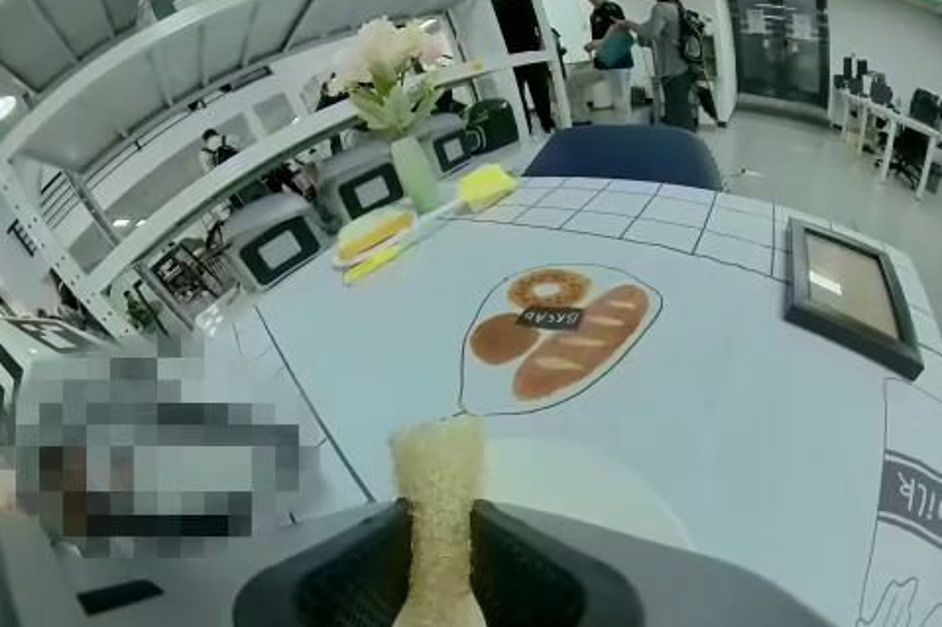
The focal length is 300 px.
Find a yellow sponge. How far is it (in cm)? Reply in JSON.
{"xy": [378, 227], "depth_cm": 39.5}
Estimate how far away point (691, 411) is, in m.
0.130
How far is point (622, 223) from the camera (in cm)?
26.5
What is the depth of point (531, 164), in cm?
46.4
